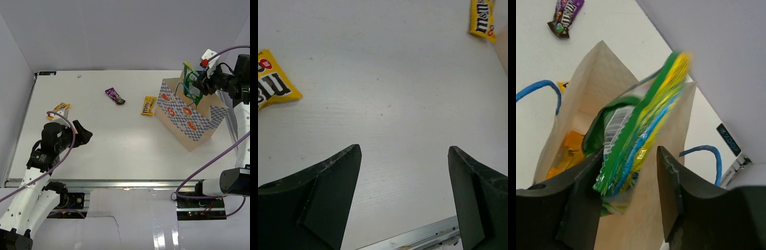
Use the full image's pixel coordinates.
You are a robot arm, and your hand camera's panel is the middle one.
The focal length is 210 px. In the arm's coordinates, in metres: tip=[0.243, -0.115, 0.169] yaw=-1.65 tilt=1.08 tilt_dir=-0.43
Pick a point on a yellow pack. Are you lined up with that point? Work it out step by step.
Yellow pack: at (269, 88)
Where the gripper would land if it went straight down: (346, 147)
Error right in the image ≈ -0.092 m
Error up in the image ≈ 0.064 m
Image right, in the arm's axes = (cos(yaw), sin(yaw)) = (cos(-1.65), sin(-1.65)) = (-0.079, -0.997)
Image up, in the arm's axes = (-sin(yaw), cos(yaw)) = (0.997, -0.079)
Move = error right × image right + error up × image up = -0.092 × (-0.079, -0.997) + 0.064 × (0.997, -0.079) = (0.071, 0.087) m
Target = tip + move = (0.243, -0.115) + (0.071, 0.087) = (0.314, -0.028) m
Length of the move = √(0.071² + 0.087²) = 0.112 m
Lined up (within 0.02 m)? 0.112 ≥ 0.02, so no
